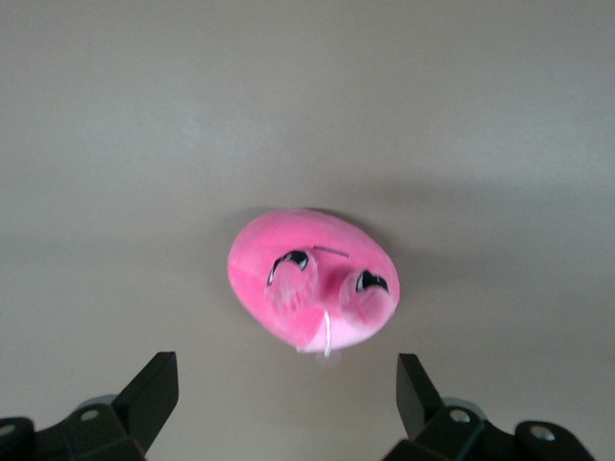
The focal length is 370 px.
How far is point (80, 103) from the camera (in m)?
0.448
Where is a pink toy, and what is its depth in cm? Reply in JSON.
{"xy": [319, 283], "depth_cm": 33.1}
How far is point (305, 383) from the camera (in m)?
0.516
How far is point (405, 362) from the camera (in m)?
0.152
